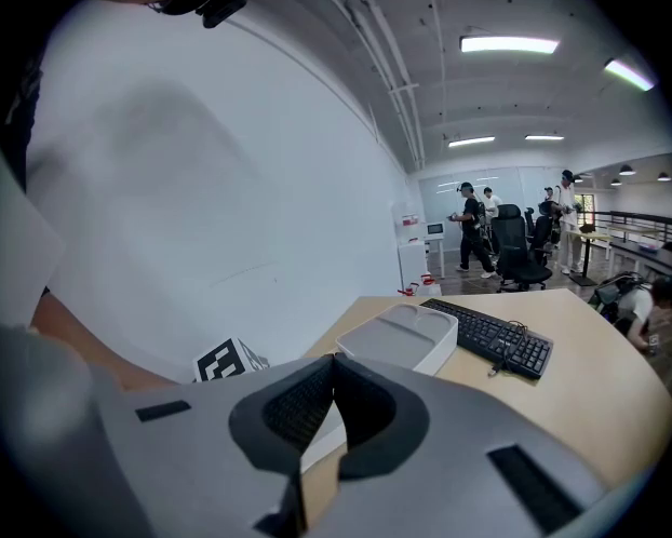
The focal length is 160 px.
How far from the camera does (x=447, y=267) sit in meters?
2.970

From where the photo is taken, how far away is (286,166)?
0.476m

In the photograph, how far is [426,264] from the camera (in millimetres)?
1638

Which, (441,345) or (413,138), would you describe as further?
(413,138)

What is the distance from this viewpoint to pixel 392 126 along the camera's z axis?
2.666 metres

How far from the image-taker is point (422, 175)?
3.998 meters

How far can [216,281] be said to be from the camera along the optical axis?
11.41 inches

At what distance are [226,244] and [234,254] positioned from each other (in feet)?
0.093

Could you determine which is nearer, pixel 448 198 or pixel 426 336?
pixel 426 336

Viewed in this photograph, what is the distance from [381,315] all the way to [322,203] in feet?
1.552

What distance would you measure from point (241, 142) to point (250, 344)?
51.1 centimetres

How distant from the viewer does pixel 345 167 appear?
83.8 cm

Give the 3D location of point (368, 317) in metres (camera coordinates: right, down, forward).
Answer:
(0.128, 0.186, 0.613)

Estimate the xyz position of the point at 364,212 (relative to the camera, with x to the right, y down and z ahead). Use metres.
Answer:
(0.181, -0.362, 1.008)

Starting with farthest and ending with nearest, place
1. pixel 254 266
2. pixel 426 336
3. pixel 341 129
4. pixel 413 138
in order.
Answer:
pixel 413 138, pixel 341 129, pixel 254 266, pixel 426 336

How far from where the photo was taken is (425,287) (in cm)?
139.6

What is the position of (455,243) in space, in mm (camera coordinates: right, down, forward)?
(3380, -742, 4038)

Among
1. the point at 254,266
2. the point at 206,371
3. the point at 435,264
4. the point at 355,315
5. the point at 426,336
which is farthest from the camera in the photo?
the point at 435,264

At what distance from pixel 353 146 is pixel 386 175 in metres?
0.899

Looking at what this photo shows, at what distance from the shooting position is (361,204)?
0.971m

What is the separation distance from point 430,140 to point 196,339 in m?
5.506

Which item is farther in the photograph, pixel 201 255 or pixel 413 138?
pixel 413 138

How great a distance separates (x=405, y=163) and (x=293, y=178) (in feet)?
15.181
